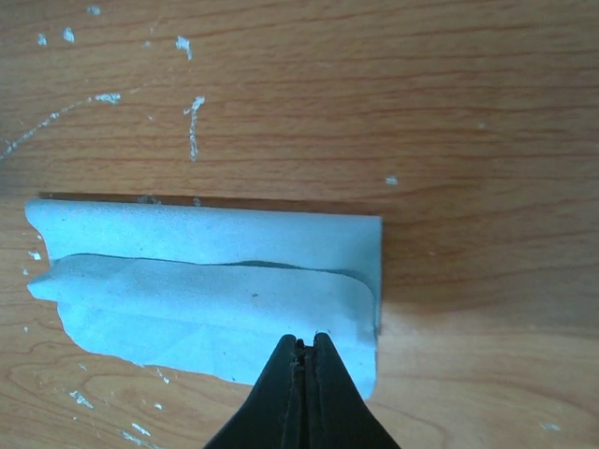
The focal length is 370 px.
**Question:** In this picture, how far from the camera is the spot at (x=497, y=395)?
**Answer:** About 11 cm from the camera.

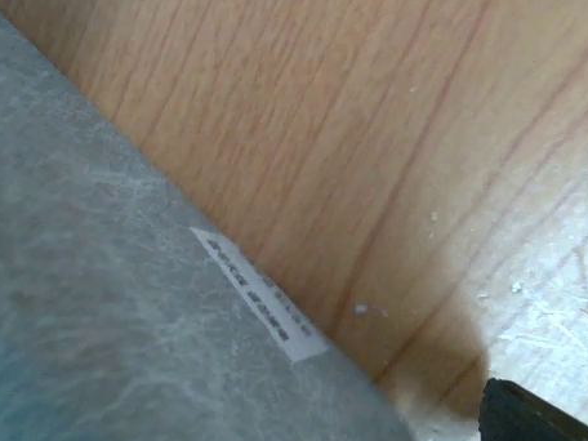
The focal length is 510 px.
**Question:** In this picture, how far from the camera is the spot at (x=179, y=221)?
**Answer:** About 9 cm from the camera.

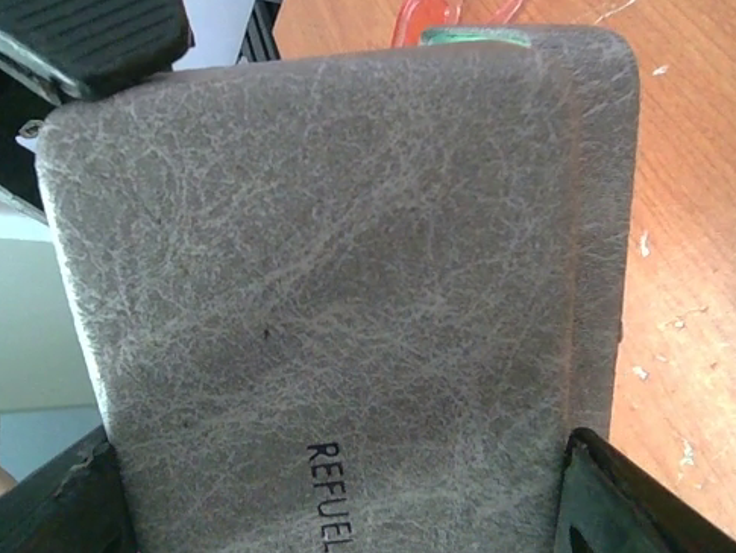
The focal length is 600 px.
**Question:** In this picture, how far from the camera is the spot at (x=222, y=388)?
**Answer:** About 8 cm from the camera.

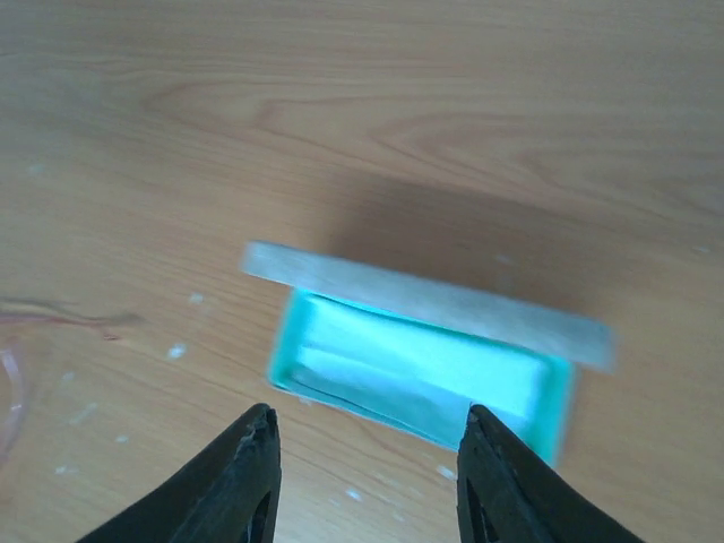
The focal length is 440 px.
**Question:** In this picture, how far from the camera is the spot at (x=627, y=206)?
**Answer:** About 25 cm from the camera.

